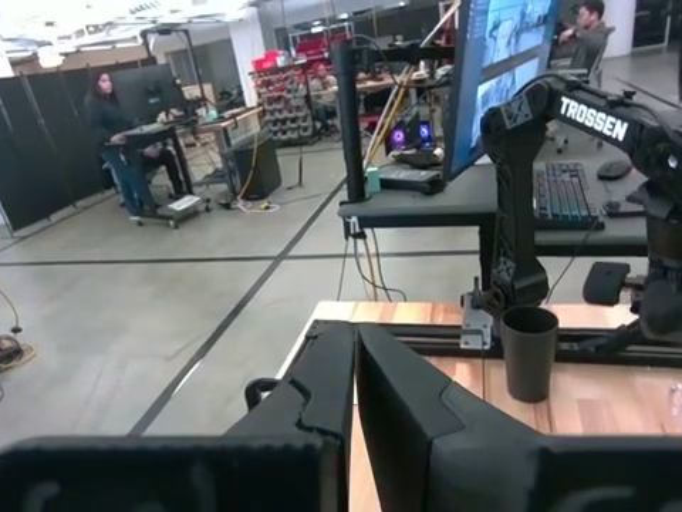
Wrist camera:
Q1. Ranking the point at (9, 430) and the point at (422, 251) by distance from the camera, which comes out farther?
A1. The point at (422, 251).

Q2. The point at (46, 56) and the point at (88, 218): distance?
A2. 1.95 metres.

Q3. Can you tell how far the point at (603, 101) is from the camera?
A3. 0.53 metres.

